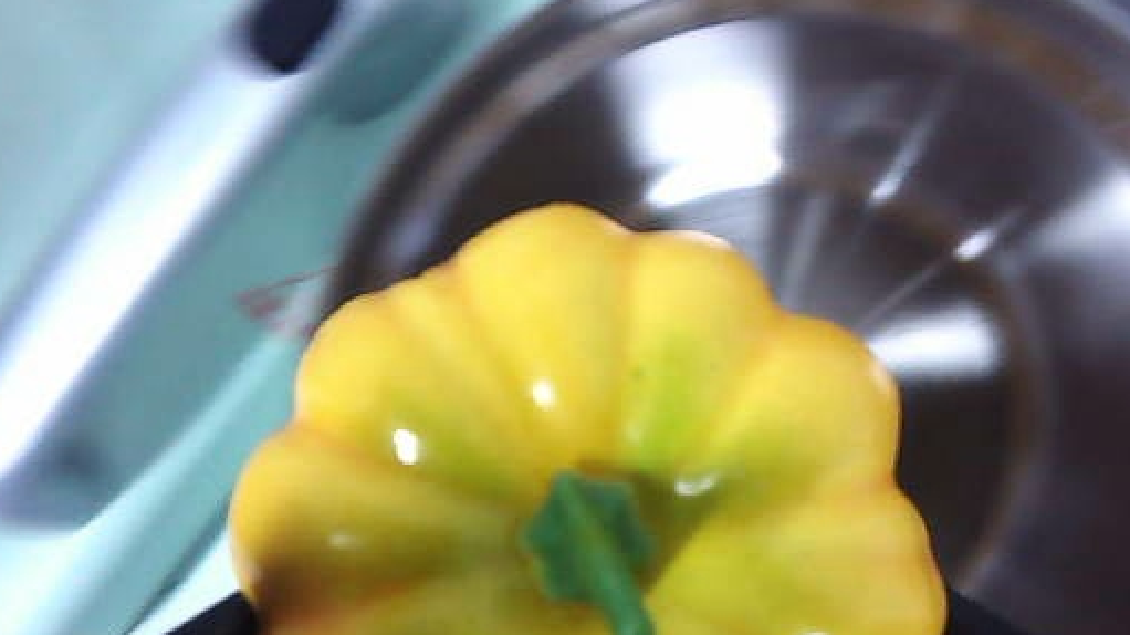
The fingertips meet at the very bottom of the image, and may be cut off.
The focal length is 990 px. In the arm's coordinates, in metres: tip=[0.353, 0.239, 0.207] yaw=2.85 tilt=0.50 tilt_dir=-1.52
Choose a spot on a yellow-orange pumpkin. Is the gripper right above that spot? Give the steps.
Yellow-orange pumpkin: pixel (591, 552)
Where the gripper would land: (593, 612)
Offset right in the image ≈ 0.006 m
Offset up in the image ≈ 0.010 m
Image right, in the arm's axes = (cos(yaw), sin(yaw)) = (cos(2.85), sin(2.85)) = (-0.958, 0.287)
Image up, in the arm's axes = (-sin(yaw), cos(yaw)) = (-0.287, -0.958)
Move = offset right × image right + offset up × image up = 0.006 × (-0.958, 0.287) + 0.010 × (-0.287, -0.958) = (-0.009, -0.008) m
Goal = tip + move = (0.353, 0.239) + (-0.009, -0.008) = (0.344, 0.231) m
Distance to move = √((-0.009)² + (-0.008)²) = 0.012 m
Lined up (within 0.02 m)? 0.012 < 0.02, so yes
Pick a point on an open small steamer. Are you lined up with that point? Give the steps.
Open small steamer: pixel (1055, 288)
Where the gripper would land: (593, 612)
Offset right in the image ≈ 0.072 m
Offset up in the image ≈ 0.051 m
Image right, in the arm's axes = (cos(yaw), sin(yaw)) = (cos(2.85), sin(2.85)) = (-0.958, 0.287)
Image up, in the arm's axes = (-sin(yaw), cos(yaw)) = (-0.287, -0.958)
Move = offset right × image right + offset up × image up = 0.072 × (-0.958, 0.287) + 0.051 × (-0.287, -0.958) = (-0.084, -0.028) m
Goal = tip + move = (0.353, 0.239) + (-0.084, -0.028) = (0.269, 0.211) m
Distance to move = √((-0.084)² + (-0.028)²) = 0.089 m
Lined up (within 0.02 m)? 0.089 ≥ 0.02, so no
